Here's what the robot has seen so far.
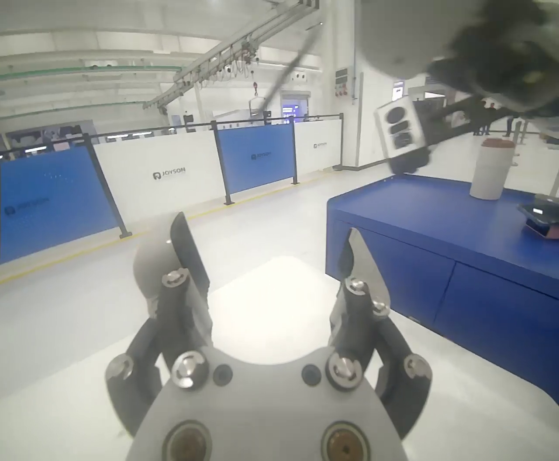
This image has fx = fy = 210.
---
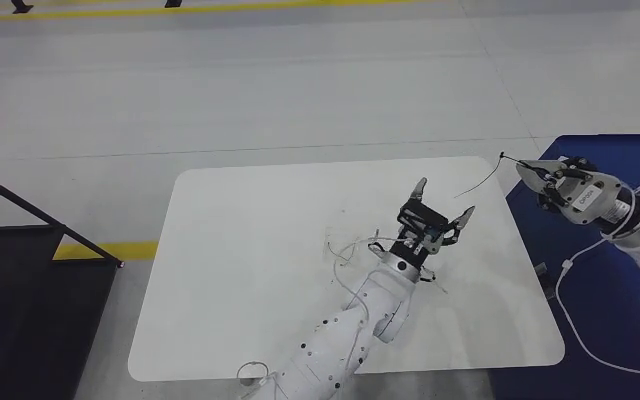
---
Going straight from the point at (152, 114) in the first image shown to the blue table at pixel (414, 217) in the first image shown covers 5676 mm.
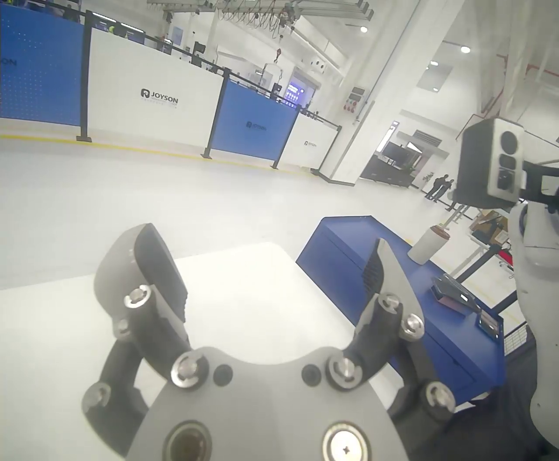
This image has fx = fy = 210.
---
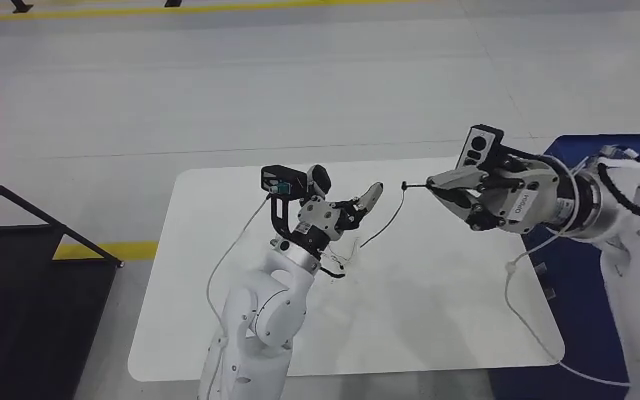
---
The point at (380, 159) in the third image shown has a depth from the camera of 5479 mm.
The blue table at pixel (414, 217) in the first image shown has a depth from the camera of 474 mm.
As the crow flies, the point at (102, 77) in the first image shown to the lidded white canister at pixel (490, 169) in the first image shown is 5860 mm.
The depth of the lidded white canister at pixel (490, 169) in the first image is 506 mm.
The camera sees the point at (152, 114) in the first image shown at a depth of 4542 mm.
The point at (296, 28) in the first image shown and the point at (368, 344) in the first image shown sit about 5862 mm from each other.
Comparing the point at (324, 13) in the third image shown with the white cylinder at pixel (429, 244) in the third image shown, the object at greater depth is the point at (324, 13) in the third image shown.
